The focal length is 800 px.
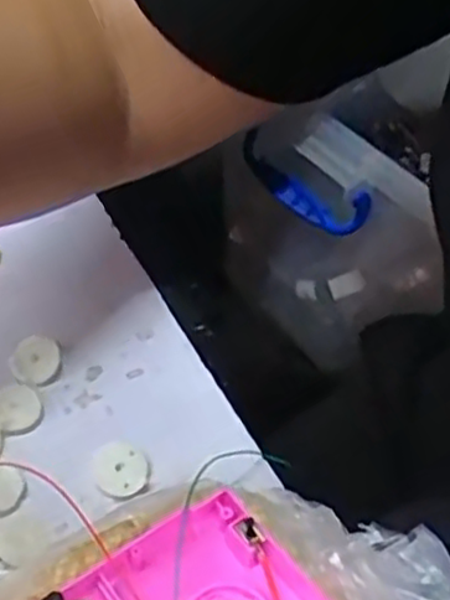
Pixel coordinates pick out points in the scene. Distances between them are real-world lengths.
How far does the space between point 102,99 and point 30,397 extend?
0.131 meters

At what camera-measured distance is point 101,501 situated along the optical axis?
31.7 cm

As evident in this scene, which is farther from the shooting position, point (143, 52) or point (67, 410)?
point (67, 410)

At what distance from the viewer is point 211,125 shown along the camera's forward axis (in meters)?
0.329

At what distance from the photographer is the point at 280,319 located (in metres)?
0.883

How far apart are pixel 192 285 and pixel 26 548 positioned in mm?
678

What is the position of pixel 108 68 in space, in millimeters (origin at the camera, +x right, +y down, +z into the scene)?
(-41, -80, 288)

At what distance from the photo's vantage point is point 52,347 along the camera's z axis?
36.4 cm

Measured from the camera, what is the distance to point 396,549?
0.279 meters

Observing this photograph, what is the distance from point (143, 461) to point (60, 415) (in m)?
0.047

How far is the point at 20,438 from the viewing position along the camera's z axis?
0.336m

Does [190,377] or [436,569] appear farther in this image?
[190,377]

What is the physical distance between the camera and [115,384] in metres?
0.362

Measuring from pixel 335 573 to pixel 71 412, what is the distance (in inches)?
5.61

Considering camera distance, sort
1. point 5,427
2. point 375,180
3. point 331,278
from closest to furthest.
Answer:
1. point 5,427
2. point 375,180
3. point 331,278

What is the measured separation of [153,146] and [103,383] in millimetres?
108

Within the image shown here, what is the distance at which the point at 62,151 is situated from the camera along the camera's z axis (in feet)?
0.938

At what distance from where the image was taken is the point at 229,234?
0.945 m

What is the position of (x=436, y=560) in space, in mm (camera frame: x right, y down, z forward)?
(73, 90, 276)

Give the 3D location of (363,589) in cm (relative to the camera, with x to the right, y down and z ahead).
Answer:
(4.6, 9.6, 26.2)

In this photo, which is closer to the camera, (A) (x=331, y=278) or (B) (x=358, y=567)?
(B) (x=358, y=567)

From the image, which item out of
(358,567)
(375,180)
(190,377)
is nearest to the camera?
(358,567)

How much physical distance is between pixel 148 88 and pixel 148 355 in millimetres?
126
